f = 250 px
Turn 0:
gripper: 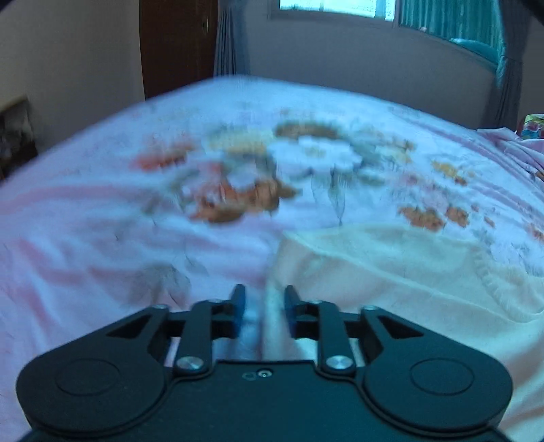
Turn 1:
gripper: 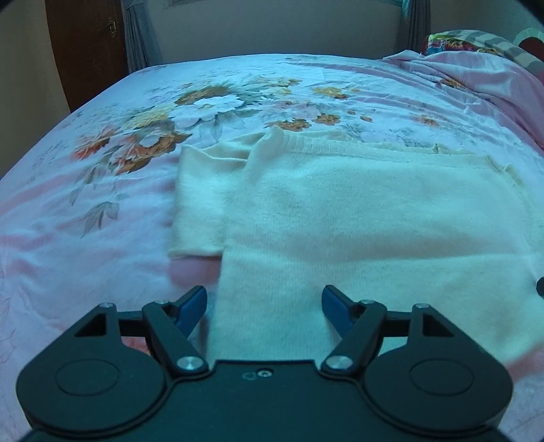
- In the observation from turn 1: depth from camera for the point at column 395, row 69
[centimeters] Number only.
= 68.2
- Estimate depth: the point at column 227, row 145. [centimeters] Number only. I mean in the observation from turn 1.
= 29.0
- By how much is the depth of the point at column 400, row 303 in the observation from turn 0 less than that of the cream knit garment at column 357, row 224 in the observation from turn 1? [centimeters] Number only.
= 5.3
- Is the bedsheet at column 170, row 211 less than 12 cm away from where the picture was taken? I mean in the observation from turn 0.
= No
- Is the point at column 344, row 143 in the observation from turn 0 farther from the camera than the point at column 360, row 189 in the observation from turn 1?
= Yes
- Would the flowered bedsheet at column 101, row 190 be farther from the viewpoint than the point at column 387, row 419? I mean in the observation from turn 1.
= Yes
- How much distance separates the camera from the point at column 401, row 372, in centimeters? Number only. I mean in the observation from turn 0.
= 5.1
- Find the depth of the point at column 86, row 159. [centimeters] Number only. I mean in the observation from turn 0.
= 34.8
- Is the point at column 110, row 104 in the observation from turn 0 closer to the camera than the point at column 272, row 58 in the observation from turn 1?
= No
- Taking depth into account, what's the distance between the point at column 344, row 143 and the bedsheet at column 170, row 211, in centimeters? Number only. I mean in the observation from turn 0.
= 29.3
